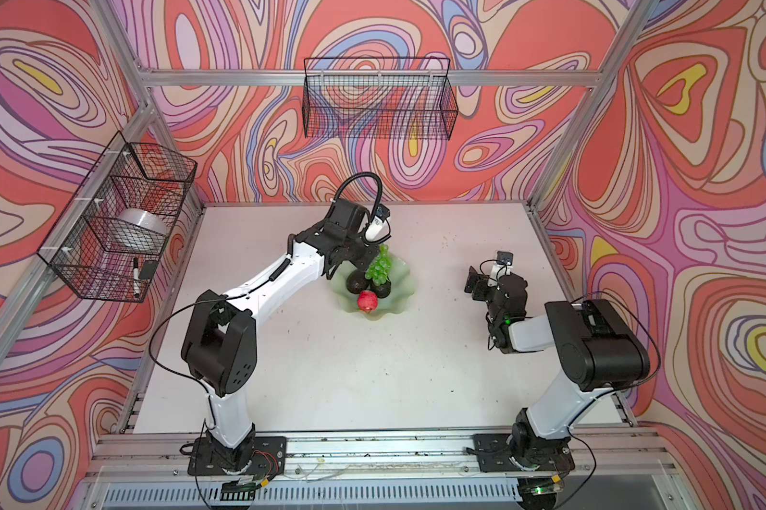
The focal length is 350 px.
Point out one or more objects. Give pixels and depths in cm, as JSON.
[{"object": "aluminium front rail", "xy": [416, 460], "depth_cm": 74.8}]
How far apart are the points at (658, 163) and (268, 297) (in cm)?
87.1
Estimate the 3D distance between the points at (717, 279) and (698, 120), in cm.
30.2
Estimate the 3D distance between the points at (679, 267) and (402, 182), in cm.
74.7
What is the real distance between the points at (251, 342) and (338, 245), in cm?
23.6
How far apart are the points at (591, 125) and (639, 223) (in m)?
0.34
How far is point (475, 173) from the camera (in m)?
1.19
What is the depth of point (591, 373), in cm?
48.4
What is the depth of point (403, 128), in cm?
107.0
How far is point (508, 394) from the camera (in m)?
0.84
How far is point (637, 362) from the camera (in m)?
0.49
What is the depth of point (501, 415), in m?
0.82
